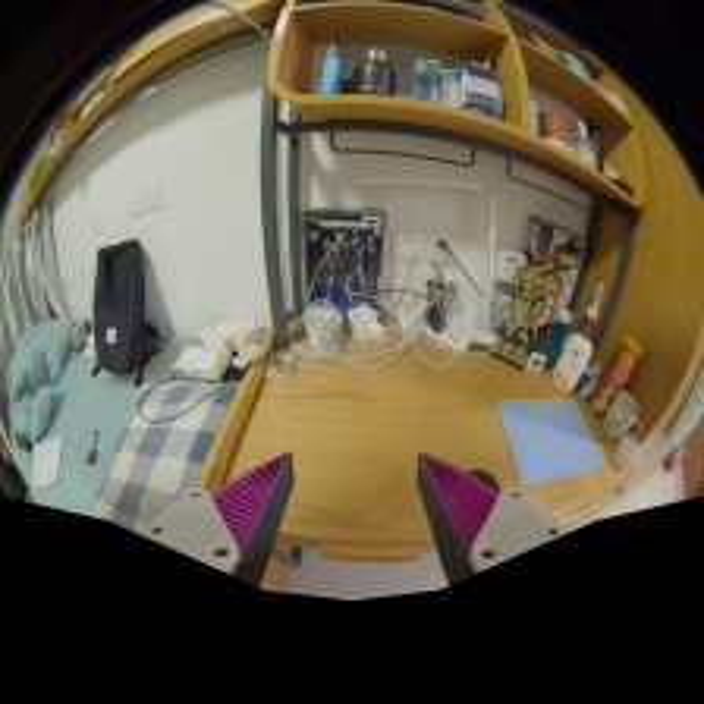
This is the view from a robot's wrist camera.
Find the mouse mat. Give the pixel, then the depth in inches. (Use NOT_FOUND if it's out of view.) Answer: <554, 444>, 16.9 inches
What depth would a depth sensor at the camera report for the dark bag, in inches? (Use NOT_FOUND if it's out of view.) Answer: About 27.3 inches
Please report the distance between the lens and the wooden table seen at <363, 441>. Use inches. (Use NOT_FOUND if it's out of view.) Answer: About 18.2 inches
